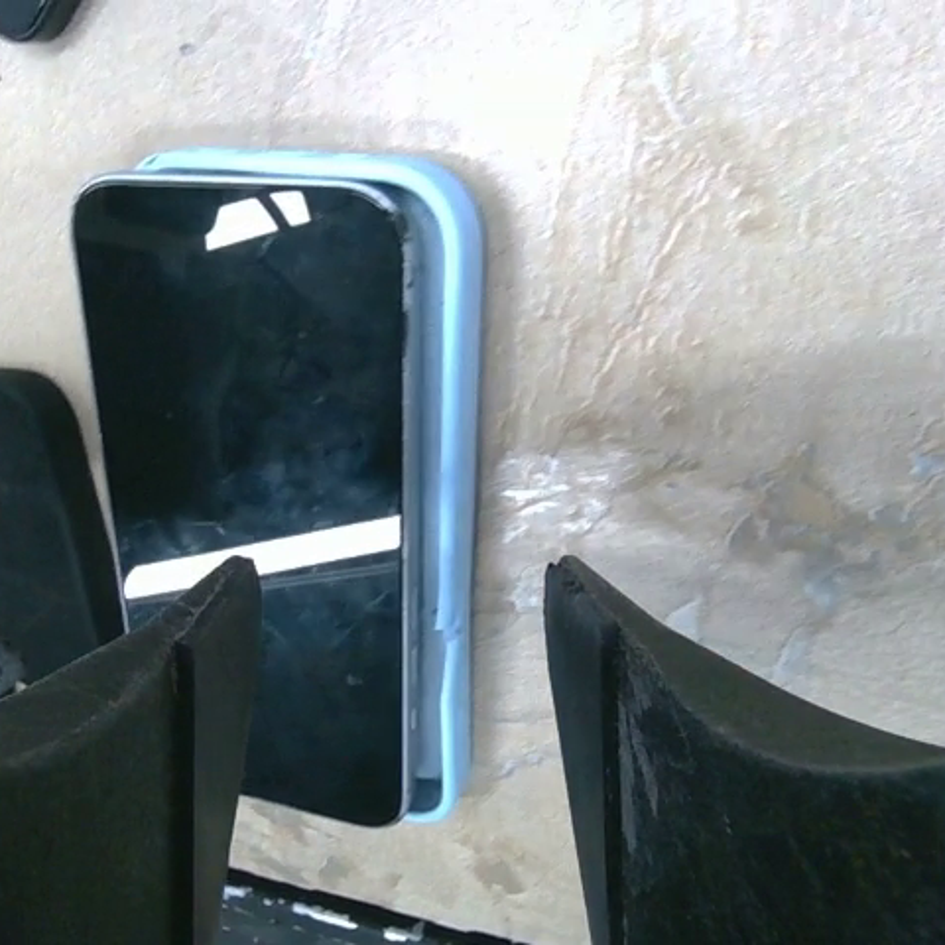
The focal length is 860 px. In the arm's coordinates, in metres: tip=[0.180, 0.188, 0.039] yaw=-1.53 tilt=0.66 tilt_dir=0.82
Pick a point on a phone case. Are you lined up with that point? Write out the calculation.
Phone case: pixel (455, 394)
Going straight down, the gripper lands at: (458, 522)
Error right in the picture ~ -0.001 m
Error up in the picture ~ 0.026 m
Picture right, in the arm's axes = (cos(yaw), sin(yaw)) = (cos(-1.53), sin(-1.53)) = (0.041, -0.999)
Picture up, in the arm's axes = (-sin(yaw), cos(yaw)) = (0.999, 0.041)
Move = error right * picture right + error up * picture up = -0.001 * (0.041, -0.999) + 0.026 * (0.999, 0.041) = (0.026, 0.002) m
Goal = tip + move = (0.180, 0.188) + (0.026, 0.002) = (0.206, 0.190) m
Length of the move = sqrt(0.026**2 + 0.002**2) = 0.026 m
Lined up (within 0.02 m)? 0.026 >= 0.02, so no
